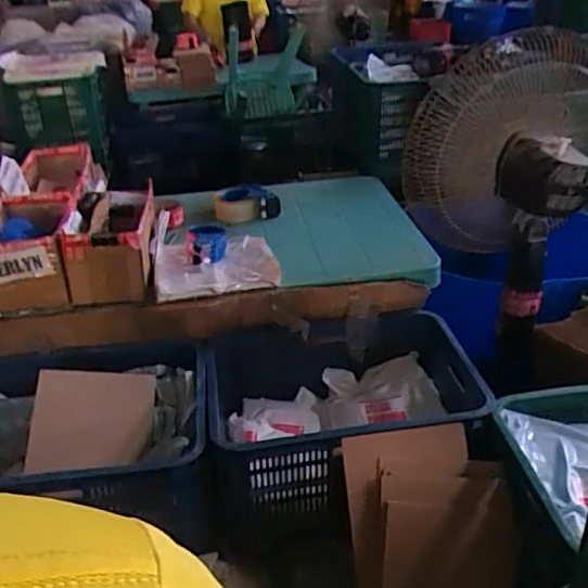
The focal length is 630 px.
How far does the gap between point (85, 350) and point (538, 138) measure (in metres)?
0.968

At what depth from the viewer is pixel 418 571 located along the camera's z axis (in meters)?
1.034

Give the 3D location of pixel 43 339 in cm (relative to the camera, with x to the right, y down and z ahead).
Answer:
(-52.0, 9.4, 130.9)

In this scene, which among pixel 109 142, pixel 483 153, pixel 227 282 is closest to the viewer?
pixel 483 153

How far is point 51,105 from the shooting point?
7.938 feet

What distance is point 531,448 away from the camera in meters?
1.104

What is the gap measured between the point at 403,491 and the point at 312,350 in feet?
1.329

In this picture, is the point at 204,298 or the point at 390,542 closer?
the point at 390,542

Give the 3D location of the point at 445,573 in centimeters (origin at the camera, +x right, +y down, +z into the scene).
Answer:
(24.8, 45.8, 103.2)

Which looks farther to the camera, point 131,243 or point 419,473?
point 131,243

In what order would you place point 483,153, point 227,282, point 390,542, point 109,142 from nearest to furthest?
point 390,542 → point 483,153 → point 227,282 → point 109,142

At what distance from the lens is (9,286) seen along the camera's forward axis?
4.123ft

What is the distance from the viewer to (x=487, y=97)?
1142mm

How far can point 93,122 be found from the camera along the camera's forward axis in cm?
260.9

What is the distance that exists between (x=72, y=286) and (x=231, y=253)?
37.9 cm

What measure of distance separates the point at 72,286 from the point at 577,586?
3.315 ft

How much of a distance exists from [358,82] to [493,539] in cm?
181.1

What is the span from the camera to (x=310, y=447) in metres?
1.100

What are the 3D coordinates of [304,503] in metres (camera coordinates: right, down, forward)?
(0.020, 0.398, 1.195)

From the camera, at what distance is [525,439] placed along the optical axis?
112.3cm

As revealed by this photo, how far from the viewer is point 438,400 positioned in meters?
1.392

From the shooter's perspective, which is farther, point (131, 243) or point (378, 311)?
point (378, 311)

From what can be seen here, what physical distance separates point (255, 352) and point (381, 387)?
0.985 ft
